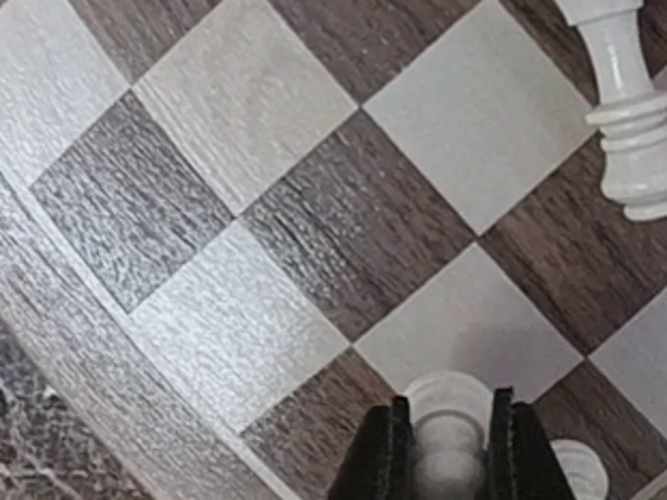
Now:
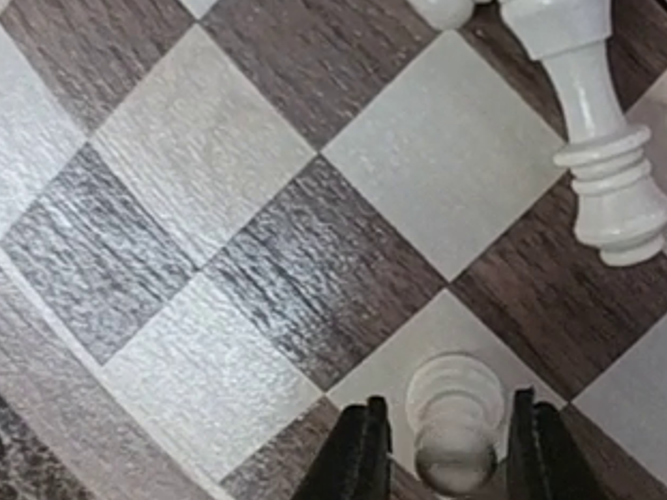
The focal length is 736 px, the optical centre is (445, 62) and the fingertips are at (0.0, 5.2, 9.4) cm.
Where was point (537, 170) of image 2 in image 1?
[566, 132]
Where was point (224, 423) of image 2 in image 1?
[248, 374]
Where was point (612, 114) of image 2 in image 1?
[641, 78]
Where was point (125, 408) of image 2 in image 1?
[148, 358]
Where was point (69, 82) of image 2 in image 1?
[115, 31]
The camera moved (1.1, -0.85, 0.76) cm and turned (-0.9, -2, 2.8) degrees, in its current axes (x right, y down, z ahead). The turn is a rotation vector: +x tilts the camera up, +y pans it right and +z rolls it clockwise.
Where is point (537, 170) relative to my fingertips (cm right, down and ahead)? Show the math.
In image 1: (566, 132)
Lens distortion: small
Corrected for the turn = (566, 132) rotated by (0.9, 2, -2.8) degrees = (595, 114)
Shift in x = 595 - 537 = 58 px
Pixels from centre = 595 - 445 = 150 px
Depth = (focal length · move right - pixels from centre · move ahead) / shift = (736 · 1.1 - 150 · 0.76) / 58 = (809.6 - 114) / 58 = 695.6 / 58 = 12.0 cm
Right of the camera = (x - centre x) · depth / focal length = (537 - 445) · 12.0 / 736 = 1.5 cm
Down from the camera = (y - centre y) · depth / focal length = (170 - 62) · 12.0 / 736 = 1.8 cm
Offset = (right, down, depth) - fingertips = (1.5, 1.8, 12.0) - (0.0, 5.2, 9.4) = (1.5, -3.4, 2.6) cm
Is that point where the fingertips would close? no
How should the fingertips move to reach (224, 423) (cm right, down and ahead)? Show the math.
In image 1: (248, 374)
Lens distortion: too large to triangulate
Estimated depth ≈ 11.8 cm
Right of the camera ≈ -4.0 cm
Down from the camera ≈ 6.5 cm
Offset = (right, down, depth) - fingertips = (-4.0, 6.5, 11.8) - (0.0, 5.2, 9.4) = (-4.0, 1.3, 2.4) cm
Is that point where the fingertips would close? no
